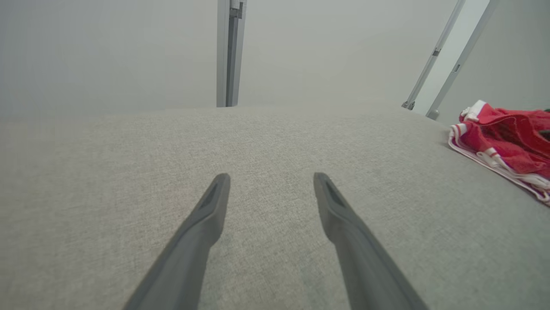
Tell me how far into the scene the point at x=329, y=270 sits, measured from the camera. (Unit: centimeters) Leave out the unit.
12.3
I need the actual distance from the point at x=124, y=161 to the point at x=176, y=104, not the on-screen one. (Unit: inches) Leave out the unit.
16.3
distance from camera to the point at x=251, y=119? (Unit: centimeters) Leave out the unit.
27.9
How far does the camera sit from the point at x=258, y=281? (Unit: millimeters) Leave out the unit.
111
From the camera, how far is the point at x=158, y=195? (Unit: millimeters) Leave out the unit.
147
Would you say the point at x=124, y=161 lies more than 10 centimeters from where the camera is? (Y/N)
Y
